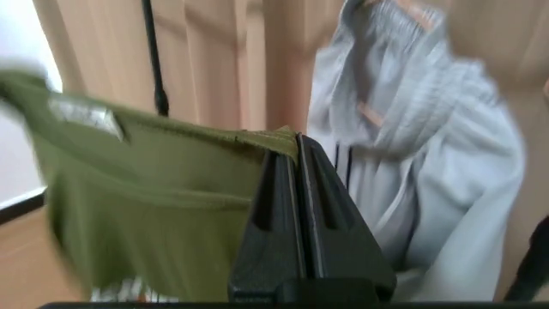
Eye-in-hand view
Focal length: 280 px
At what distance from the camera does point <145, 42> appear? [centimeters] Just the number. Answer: 73.0
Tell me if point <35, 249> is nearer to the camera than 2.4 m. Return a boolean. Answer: true
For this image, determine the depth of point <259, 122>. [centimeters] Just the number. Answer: 70.5
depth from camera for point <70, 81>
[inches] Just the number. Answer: 39.6
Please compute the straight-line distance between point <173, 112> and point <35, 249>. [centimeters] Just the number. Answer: 112.8
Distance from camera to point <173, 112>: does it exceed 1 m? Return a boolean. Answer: false
